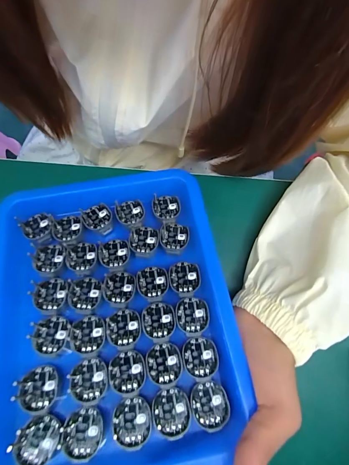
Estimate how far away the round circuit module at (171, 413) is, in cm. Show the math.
Opposite edges: (172, 387), (172, 439)
Actual size ~ 3.5 cm
Apparent size = 439 - 387 = 52 px
Focal length ~ 280 px
Distance from the camera = focal length * actual size / apparent size = 280 * 3.5 / 52 = 18.8 cm
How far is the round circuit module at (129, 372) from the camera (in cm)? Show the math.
Opposite edges: (127, 351), (127, 394)
Actual size ~ 3.1 cm
Apparent size = 394 - 351 = 43 px
Distance from the camera = focal length * actual size / apparent size = 280 * 3.1 / 43 = 20.2 cm
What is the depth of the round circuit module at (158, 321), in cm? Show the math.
Opposite edges: (158, 302), (158, 340)
Actual size ~ 2.9 cm
Apparent size = 340 - 302 = 38 px
Distance from the camera = focal length * actual size / apparent size = 280 * 2.9 / 38 = 21.4 cm
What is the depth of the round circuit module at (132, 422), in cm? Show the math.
Opposite edges: (131, 397), (132, 449)
Actual size ~ 3.4 cm
Apparent size = sqrt((132 - 131)**2 + (449 - 397)**2) = 52 px
Distance from the camera = focal length * actual size / apparent size = 280 * 3.4 / 52 = 18.3 cm
